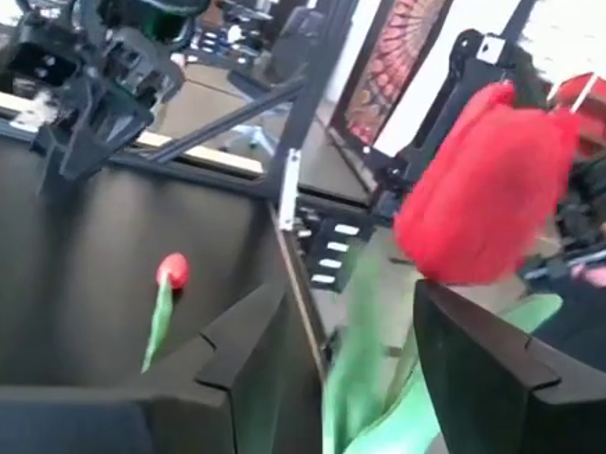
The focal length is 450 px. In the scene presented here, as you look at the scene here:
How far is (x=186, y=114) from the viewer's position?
3436mm

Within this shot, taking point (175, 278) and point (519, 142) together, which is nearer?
point (519, 142)

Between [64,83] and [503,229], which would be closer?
[503,229]

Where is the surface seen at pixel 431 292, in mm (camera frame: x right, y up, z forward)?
(28, -14, 96)

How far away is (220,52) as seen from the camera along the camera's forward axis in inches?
70.39

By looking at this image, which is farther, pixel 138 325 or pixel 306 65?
pixel 306 65

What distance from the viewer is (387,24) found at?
3702 mm

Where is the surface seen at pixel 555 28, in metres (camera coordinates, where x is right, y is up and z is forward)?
(2.346, 1.850, 4.075)

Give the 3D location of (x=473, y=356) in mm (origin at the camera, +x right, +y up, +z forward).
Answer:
(29, -22, 74)

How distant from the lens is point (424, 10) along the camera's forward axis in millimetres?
3236

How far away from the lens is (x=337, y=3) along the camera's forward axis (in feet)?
2.36

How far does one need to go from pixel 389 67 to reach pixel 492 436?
3.77 m

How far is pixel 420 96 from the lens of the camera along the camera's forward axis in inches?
121.45

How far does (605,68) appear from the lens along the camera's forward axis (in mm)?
3980

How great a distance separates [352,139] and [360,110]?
262 millimetres

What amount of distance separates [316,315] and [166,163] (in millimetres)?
400

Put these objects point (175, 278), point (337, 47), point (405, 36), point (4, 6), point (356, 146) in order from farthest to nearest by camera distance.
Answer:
1. point (356, 146)
2. point (405, 36)
3. point (4, 6)
4. point (337, 47)
5. point (175, 278)

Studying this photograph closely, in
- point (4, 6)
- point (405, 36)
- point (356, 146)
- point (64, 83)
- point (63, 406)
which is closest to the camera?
point (63, 406)

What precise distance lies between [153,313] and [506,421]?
48.5 cm

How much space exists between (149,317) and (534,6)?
8.171 ft

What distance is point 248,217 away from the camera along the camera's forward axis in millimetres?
776

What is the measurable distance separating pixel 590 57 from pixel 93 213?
186.16 inches

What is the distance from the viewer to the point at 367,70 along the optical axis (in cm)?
390.1
